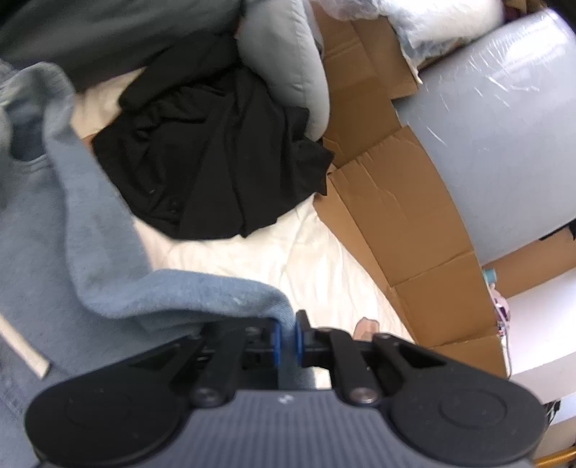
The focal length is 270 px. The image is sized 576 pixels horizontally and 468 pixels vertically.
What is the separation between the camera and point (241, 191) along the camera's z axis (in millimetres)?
255

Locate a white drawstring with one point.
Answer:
(22, 346)

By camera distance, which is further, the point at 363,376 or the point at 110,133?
the point at 110,133

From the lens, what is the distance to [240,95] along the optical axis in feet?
0.786

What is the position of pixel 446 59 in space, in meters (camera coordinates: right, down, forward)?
(0.291, -0.376, 0.326)

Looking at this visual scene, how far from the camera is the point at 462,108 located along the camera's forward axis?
0.358m

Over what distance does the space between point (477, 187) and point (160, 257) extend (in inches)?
20.84

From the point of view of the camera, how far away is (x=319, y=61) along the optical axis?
243 mm

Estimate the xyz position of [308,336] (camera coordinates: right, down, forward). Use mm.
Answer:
(7, 33, 107)

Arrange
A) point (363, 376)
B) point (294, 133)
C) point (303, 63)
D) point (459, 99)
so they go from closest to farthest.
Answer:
point (363, 376), point (303, 63), point (294, 133), point (459, 99)

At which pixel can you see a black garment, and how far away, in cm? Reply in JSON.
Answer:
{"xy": [209, 151], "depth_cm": 23.7}

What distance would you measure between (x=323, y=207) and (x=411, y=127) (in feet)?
0.786

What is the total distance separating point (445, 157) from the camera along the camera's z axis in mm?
417

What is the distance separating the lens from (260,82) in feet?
0.807

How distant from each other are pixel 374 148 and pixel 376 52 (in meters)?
0.195

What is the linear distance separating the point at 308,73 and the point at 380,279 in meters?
0.450

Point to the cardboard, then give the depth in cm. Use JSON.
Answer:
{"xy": [396, 230], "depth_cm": 51.2}

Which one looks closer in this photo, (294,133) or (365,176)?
(294,133)

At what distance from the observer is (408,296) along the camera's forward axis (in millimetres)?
542

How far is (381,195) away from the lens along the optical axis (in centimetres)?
50.2
